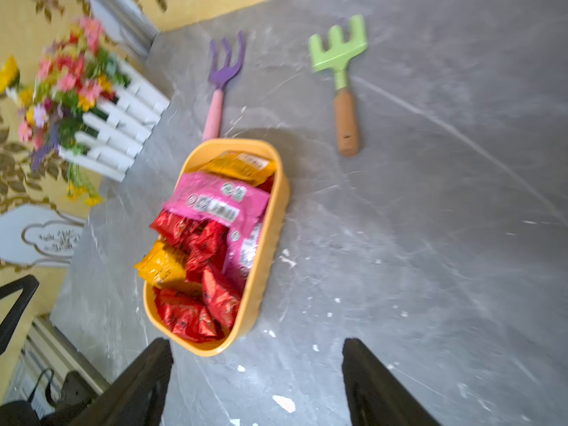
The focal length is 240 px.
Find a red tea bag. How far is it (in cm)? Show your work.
Position in the image: (208, 247)
Edges: (190, 250), (225, 253)
Size in pixels = √((225 - 190)² + (253 - 250)²) = 35 px
Actual size ≈ 4.5 cm
Depth = focal length × actual size / size in pixels = 240 × 4.5 / 35 = 30.9 cm
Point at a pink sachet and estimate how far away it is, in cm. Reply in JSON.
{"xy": [213, 197], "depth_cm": 28.2}
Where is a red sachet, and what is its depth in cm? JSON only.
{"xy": [182, 309], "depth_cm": 27.9}
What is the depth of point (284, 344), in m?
0.28
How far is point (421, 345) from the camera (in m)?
0.23
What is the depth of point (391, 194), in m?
0.27
